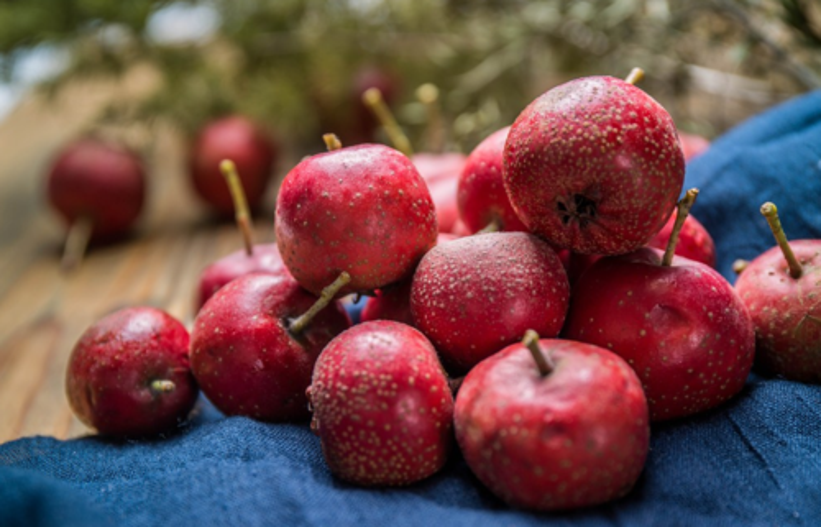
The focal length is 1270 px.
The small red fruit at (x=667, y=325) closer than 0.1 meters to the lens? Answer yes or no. no
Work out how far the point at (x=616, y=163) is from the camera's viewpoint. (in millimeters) 159 millimeters
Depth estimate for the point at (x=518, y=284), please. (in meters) 0.162 meters
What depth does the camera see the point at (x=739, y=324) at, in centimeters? 16.7 centimeters
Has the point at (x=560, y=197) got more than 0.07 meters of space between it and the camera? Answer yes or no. yes
